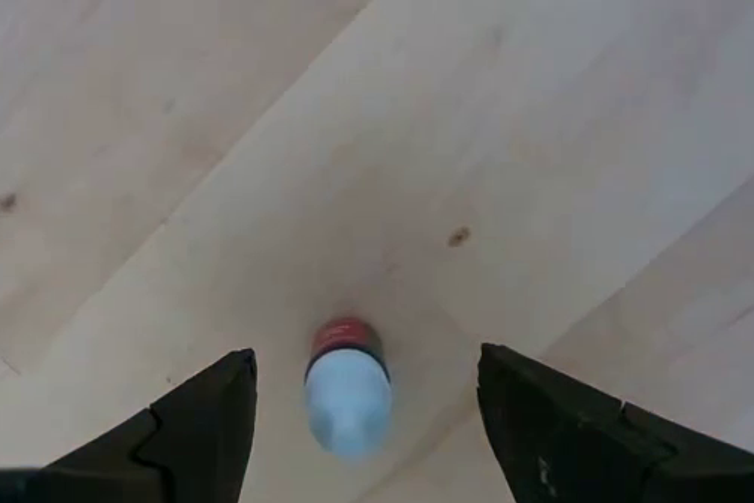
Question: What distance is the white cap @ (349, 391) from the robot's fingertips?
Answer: Around 0.9 cm

